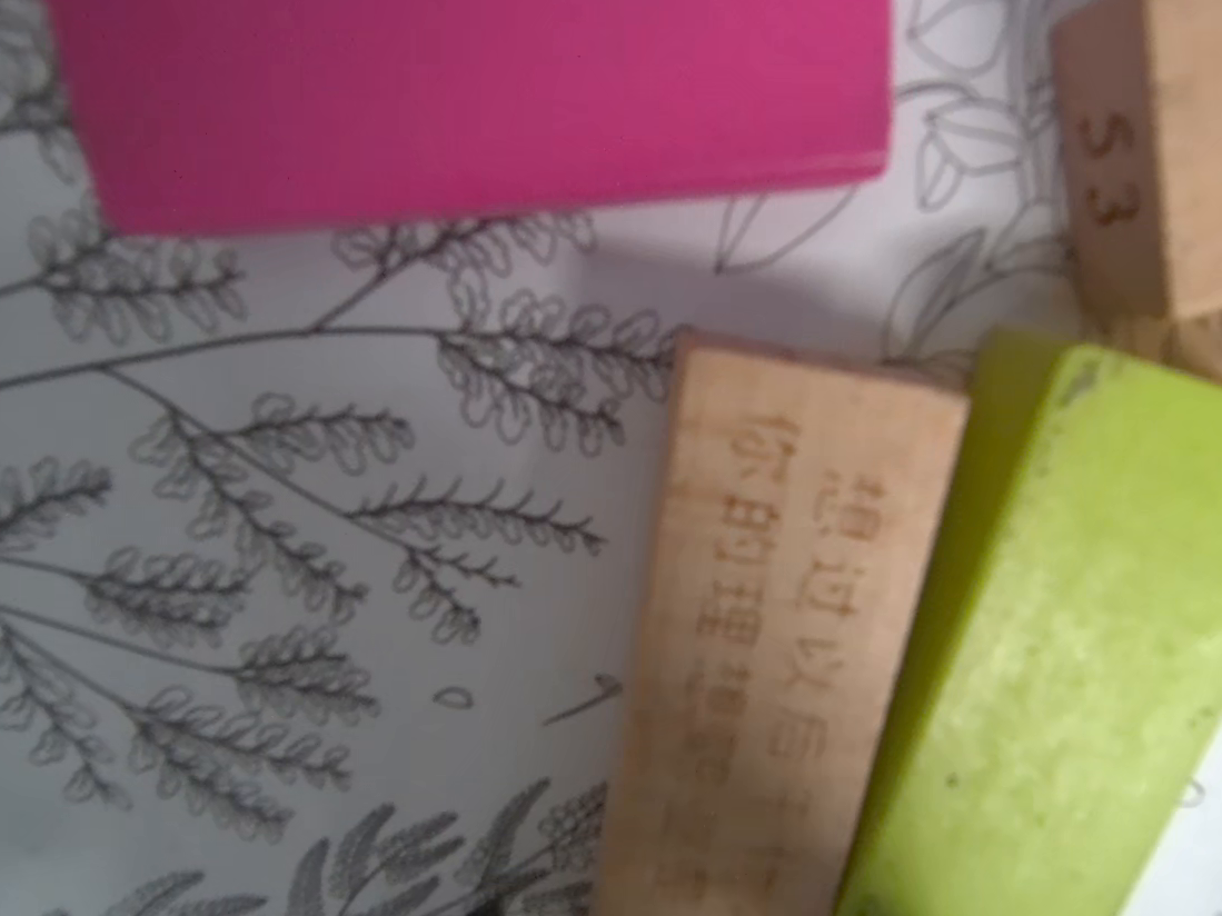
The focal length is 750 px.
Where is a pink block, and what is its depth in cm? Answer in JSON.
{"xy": [359, 33], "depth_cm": 5.3}
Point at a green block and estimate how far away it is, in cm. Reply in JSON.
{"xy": [1138, 497], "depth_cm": 6.5}
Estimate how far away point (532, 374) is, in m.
0.07
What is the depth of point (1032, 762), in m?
0.07
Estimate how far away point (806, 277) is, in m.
0.07
